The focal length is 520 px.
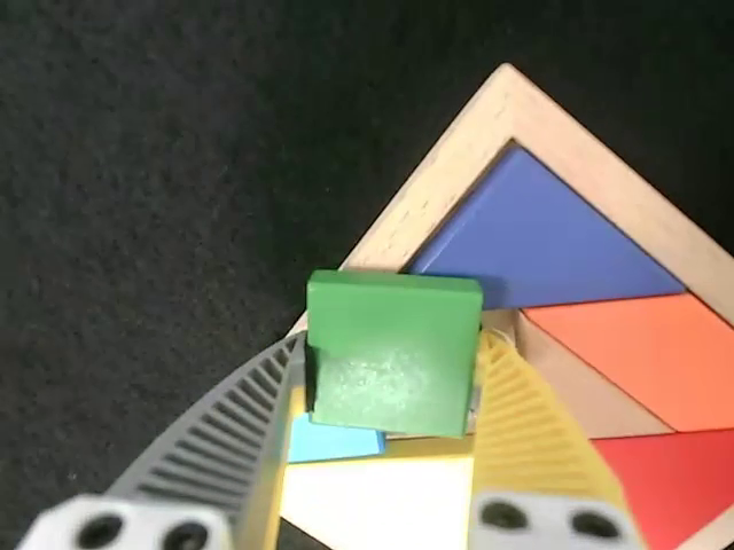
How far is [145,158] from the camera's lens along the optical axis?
112mm

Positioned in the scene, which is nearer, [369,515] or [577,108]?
[577,108]

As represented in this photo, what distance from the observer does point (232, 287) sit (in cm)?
12.1

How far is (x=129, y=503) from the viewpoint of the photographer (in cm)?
7.3

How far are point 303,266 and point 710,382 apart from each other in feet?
0.310

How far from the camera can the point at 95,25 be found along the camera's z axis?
10.4 cm

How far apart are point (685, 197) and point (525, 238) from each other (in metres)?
0.035

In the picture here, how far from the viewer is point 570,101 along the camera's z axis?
0.105m

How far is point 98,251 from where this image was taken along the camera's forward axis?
121 mm

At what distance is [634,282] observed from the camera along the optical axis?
4.34 inches

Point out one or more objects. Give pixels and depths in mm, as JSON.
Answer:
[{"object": "blue triangle", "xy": [551, 235], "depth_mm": 108}]

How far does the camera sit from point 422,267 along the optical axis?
11.3cm

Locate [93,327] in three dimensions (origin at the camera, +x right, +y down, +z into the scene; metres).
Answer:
(-0.064, 0.014, 0.128)

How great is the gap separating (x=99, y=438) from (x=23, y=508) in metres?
0.038

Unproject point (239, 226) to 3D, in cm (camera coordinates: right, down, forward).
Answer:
(-2.6, -0.9, 11.6)

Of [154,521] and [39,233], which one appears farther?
[39,233]

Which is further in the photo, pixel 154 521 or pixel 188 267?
pixel 188 267

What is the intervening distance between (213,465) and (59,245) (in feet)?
0.226
